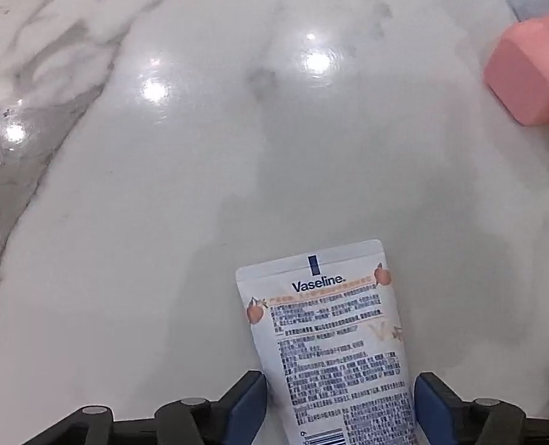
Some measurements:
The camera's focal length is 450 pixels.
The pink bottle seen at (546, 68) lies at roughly 15.8 centimeters from the camera.
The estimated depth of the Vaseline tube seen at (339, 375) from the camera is 13.6 centimeters.
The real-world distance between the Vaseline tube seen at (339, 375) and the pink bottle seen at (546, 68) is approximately 14.9 centimeters.
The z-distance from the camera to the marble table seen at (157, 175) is 19.1 centimeters.
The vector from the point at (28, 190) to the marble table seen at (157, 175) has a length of 6.6 centimeters.
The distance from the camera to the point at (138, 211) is 18.6 centimeters.
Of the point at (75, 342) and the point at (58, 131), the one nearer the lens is the point at (75, 342).
